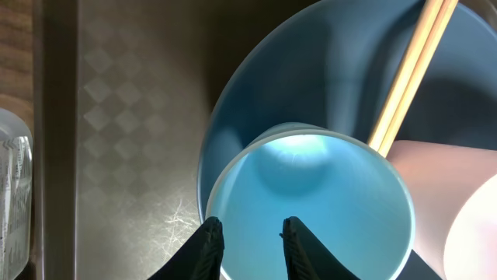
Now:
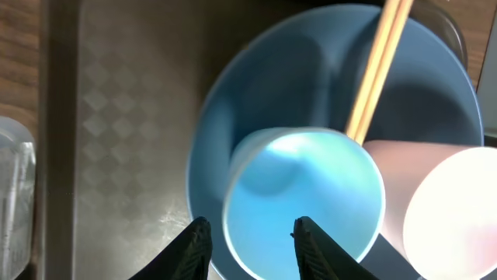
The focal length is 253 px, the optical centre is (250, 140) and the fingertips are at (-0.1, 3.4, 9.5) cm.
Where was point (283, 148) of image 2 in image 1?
[301, 149]
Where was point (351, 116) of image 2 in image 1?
[382, 115]
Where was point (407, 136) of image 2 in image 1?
[439, 137]
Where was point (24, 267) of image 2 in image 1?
[23, 266]
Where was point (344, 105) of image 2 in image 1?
[371, 101]
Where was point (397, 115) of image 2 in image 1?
[430, 113]
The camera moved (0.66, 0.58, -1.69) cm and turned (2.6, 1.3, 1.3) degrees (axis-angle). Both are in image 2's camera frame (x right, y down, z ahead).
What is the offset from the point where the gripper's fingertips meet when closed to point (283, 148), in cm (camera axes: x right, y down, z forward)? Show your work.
Match in image 1: (301, 149)
Lens distortion: small, but the parallax is too slight for a reliable depth
Depth by eye ~ 18.7 cm
Right of the camera = (x - centre x) * depth / focal length = (283 - 250) * 18.7 / 253 = 2.4 cm
Down from the camera = (y - centre y) * depth / focal length = (148 - 140) * 18.7 / 253 = 0.6 cm
From the fingertips = (right, down, depth) - fingertips = (2.4, 0.6, 18.7) - (-0.1, 3.4, 9.5) = (2.5, -2.8, 9.2) cm
Would the fingertips close on that exact spot? no
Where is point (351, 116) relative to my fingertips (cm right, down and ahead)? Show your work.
Match in image 1: (382, 115)
Lens distortion: small
With the camera's turn undone = (382, 115) rotated by (-2.6, -1.3, -1.3) degrees = (374, 124)
Parallax in x = 374 - 351 = 23 px
Pixels from centre = 374 - 250 = 124 px
Depth = (focal length * move right - pixels from centre * move ahead) / parallax = (253 * 0.66 - 124 * (-1.69)) / 23 = (166.98 - (-209.56)) / 23 = 376.54 / 23 = 16.4 cm
Right of the camera = (x - centre x) * depth / focal length = (351 - 250) * 16.4 / 253 = 6.5 cm
Down from the camera = (y - centre y) * depth / focal length = (116 - 140) * 16.4 / 253 = -1.6 cm
From the fingertips = (right, down, depth) - fingertips = (6.5, -1.6, 16.4) - (-0.1, 3.4, 9.5) = (6.6, -5.0, 6.9) cm
Would the fingertips close on that exact spot? no
